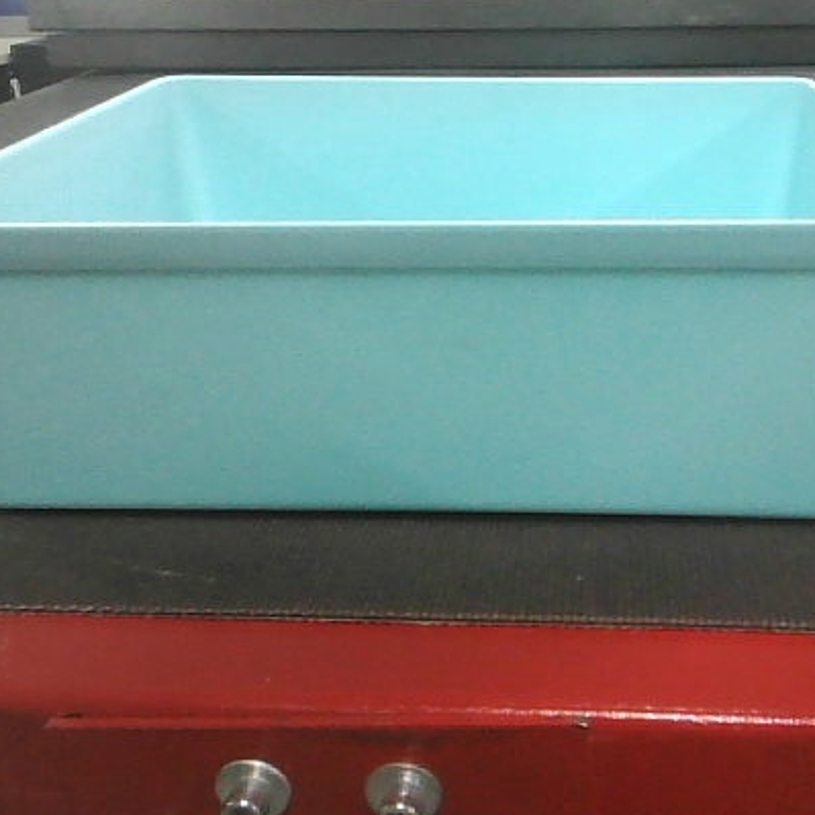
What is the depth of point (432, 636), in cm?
27.9
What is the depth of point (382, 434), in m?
0.31
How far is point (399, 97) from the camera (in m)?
0.50
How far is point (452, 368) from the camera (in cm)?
30.0
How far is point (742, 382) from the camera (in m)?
0.29
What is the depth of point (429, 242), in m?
0.28
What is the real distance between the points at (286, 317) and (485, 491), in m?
0.08
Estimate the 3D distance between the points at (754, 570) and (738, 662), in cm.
3.8
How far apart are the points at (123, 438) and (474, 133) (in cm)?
25.1
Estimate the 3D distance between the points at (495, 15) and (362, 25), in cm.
14.7
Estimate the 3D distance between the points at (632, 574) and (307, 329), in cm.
12.0
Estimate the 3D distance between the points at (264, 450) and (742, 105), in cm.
29.8
